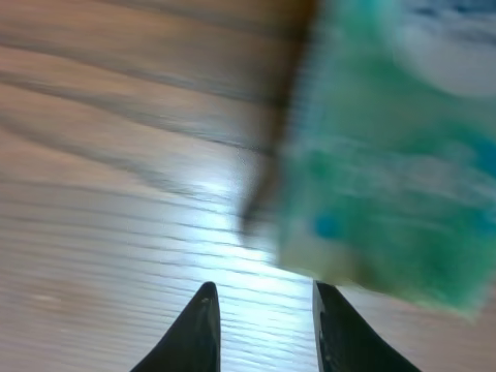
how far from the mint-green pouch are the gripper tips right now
0.070 metres

